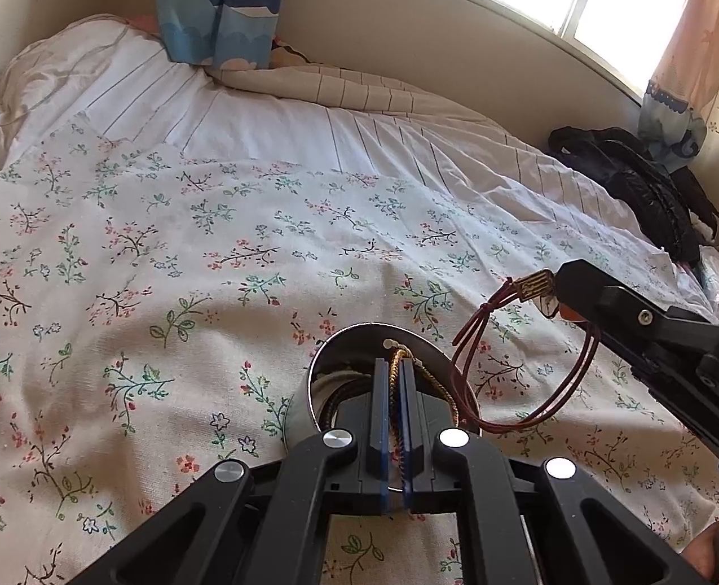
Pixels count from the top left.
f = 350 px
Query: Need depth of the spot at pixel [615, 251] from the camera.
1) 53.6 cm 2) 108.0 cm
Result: 1
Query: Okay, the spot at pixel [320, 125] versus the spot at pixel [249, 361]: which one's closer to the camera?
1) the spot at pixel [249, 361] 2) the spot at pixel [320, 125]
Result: 1
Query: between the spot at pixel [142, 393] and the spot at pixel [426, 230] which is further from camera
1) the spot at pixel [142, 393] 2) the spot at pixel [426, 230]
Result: 2
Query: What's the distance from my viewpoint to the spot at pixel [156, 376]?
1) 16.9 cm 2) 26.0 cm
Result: 1
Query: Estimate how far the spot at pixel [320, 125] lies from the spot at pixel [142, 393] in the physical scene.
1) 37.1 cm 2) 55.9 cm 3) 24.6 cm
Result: 2
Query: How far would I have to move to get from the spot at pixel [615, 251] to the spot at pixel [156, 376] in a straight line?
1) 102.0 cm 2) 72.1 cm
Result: 2
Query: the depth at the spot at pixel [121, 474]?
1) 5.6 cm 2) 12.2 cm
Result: 2
